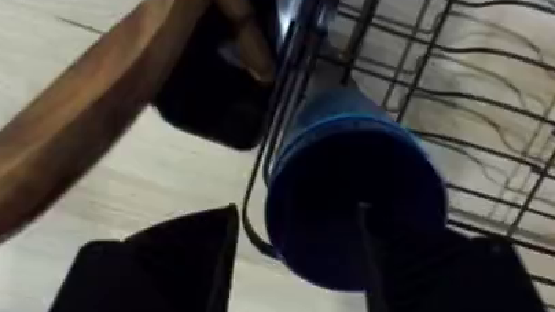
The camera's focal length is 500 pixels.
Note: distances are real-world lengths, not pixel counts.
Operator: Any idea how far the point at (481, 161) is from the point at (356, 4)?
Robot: Roughly 141 millimetres.
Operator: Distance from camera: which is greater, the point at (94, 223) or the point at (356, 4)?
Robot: The point at (94, 223).
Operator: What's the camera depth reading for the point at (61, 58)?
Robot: Roughly 326 millimetres.
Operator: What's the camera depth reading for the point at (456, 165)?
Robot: Roughly 351 millimetres.
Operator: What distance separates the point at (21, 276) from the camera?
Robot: Roughly 387 millimetres.
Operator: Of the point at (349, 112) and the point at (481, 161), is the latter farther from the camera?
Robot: Yep.
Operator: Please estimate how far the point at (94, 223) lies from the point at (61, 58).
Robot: Roughly 120 millimetres.
